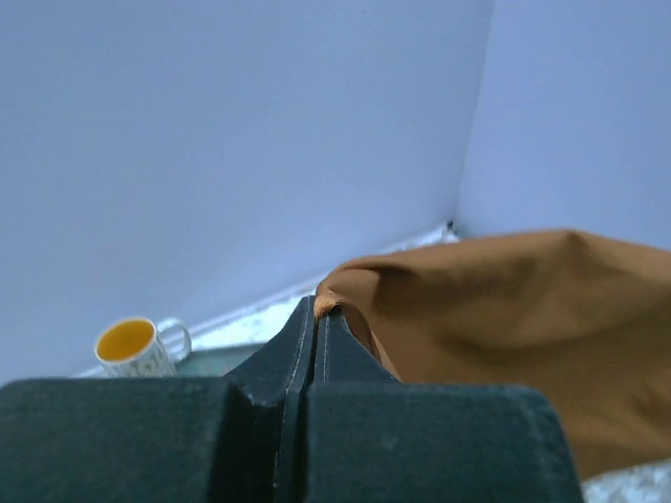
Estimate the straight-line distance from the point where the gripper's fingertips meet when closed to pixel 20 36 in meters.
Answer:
0.514

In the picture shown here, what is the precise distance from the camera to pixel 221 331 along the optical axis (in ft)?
2.540

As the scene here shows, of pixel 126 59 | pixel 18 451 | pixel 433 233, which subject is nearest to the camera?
pixel 18 451

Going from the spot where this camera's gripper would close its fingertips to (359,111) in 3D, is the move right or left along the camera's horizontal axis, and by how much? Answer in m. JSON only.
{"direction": "right", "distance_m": 0.043}

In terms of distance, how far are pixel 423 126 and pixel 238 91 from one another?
382 millimetres

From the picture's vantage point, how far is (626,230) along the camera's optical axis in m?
0.678

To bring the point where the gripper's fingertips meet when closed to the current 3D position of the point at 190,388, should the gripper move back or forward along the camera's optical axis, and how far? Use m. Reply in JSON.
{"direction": "back", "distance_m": 0.116}

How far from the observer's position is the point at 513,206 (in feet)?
2.845

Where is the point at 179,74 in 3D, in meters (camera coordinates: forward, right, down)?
(0.540, -0.210, -0.241)

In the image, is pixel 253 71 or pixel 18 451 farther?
pixel 253 71

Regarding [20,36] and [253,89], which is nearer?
[20,36]

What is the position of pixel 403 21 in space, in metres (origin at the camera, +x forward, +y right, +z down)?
(0.665, 0.106, -0.384)

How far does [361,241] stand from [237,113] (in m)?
0.397

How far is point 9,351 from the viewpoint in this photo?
2.040 feet

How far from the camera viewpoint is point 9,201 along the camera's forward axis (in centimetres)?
51.6

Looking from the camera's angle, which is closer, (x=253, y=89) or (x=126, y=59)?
(x=126, y=59)

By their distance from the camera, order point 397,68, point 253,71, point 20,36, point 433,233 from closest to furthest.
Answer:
point 20,36 < point 253,71 < point 397,68 < point 433,233

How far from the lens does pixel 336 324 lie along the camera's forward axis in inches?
4.55

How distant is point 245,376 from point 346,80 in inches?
26.29

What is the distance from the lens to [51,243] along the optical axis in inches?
22.43

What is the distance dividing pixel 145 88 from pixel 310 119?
253mm

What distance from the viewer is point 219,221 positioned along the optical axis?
0.691m

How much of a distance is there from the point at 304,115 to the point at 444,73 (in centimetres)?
29.6

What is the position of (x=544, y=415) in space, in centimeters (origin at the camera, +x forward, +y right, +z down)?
(3.2, 1.6, 1.3)

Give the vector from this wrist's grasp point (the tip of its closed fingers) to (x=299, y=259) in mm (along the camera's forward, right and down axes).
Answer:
(685, -73, -13)

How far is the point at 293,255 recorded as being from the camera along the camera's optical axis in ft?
2.686

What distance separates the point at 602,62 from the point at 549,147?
158 mm
